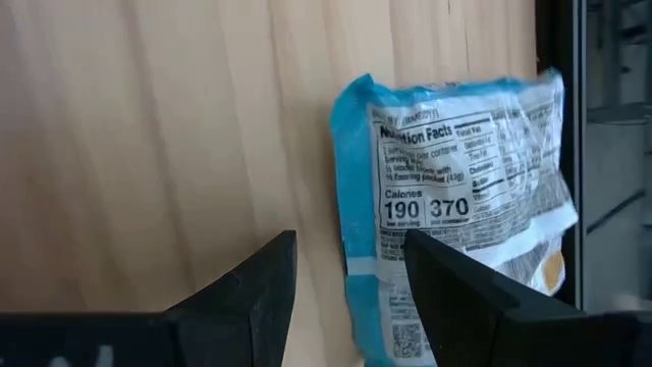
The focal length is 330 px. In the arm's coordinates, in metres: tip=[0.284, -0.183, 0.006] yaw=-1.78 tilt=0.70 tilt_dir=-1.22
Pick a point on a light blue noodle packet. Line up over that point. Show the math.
Light blue noodle packet: at (446, 149)
Where the gripper would land: (346, 241)
Offset right in the picture ≈ 0.021 m
Offset up in the picture ≈ 0.031 m
Picture right, in the arm's axes = (cos(yaw), sin(yaw)) = (cos(-1.78), sin(-1.78)) = (-0.208, -0.978)
Picture up, in the arm's axes = (-sin(yaw), cos(yaw)) = (0.978, -0.208)
Move = offset right × picture right + offset up × picture up = 0.021 × (-0.208, -0.978) + 0.031 × (0.978, -0.208) = (0.026, -0.027) m
New position = tip + move = (0.284, -0.183) + (0.026, -0.027) = (0.310, -0.210) m
Distance to move = √(0.026² + (-0.027)²) = 0.037 m
Lined up before the move (within 0.02 m)? 0.037 ≥ 0.02, so no
